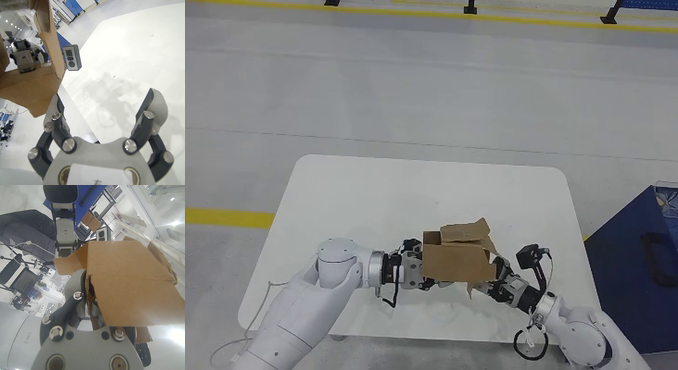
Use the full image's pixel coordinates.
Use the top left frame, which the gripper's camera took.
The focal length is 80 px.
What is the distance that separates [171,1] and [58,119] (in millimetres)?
2153

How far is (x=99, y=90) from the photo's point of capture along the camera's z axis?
350 millimetres

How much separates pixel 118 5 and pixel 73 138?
327.6 centimetres

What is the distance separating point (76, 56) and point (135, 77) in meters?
0.20

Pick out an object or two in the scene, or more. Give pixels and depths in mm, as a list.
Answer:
- carton [24,84]: 99 mm

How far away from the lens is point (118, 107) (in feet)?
0.87

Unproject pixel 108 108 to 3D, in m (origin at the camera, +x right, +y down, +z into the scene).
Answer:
(0.059, 0.055, 0.288)

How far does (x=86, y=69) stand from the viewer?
482mm

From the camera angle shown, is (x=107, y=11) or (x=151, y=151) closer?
(x=151, y=151)

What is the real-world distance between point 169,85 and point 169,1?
1990mm

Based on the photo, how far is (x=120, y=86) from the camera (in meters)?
0.29

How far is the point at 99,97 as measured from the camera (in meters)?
0.34

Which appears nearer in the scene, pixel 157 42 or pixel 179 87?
pixel 179 87

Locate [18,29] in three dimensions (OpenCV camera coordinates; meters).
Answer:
(-4.289, -3.619, 4.501)

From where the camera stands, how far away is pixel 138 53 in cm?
29.4

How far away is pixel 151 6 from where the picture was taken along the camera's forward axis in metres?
1.26

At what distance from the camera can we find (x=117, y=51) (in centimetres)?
37.2

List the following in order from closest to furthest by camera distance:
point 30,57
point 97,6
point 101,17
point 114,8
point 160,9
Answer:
point 30,57 → point 160,9 → point 114,8 → point 101,17 → point 97,6
